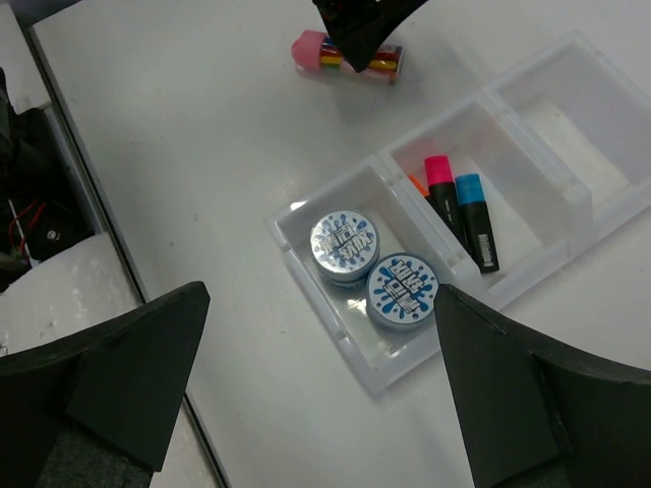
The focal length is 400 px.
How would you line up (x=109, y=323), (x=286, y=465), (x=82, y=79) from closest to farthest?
(x=109, y=323)
(x=286, y=465)
(x=82, y=79)

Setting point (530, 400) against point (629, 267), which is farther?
point (629, 267)

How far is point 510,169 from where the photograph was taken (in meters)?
0.390

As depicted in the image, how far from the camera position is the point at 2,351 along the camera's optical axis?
41.7 centimetres

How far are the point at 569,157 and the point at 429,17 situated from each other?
0.802 feet

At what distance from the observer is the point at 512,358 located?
8.3cm

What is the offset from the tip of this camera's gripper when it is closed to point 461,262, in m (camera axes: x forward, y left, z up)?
(0.184, -0.112, 0.001)

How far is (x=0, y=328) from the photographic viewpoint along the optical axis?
1.392 ft

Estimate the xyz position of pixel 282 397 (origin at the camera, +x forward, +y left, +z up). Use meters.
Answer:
(0.387, 0.051, -0.152)

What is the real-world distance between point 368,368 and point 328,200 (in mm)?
153

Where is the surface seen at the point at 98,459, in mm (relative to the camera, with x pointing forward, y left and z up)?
(84, 50, -46)

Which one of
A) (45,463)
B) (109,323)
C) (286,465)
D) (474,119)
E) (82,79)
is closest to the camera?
(45,463)

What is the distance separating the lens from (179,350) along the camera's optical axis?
12.5cm

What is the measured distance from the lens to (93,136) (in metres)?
0.491

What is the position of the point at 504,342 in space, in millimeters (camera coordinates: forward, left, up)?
(88, -38, -22)

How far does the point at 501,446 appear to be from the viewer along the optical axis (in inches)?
3.49

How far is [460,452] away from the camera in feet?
1.183

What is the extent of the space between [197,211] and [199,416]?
21.5 cm

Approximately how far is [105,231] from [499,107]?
43.7 centimetres

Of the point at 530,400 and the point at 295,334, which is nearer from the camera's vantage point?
the point at 530,400

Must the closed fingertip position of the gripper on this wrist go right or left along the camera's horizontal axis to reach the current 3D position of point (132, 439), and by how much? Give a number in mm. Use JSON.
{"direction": "left", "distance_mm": 44}

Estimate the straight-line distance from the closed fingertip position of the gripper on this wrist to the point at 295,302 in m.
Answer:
0.269

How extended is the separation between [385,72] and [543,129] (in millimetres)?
190

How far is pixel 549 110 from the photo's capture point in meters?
0.451

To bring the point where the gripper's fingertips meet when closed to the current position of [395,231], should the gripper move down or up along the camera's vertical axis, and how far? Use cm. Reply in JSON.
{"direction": "up", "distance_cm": 2.9}

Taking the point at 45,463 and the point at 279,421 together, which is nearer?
the point at 45,463
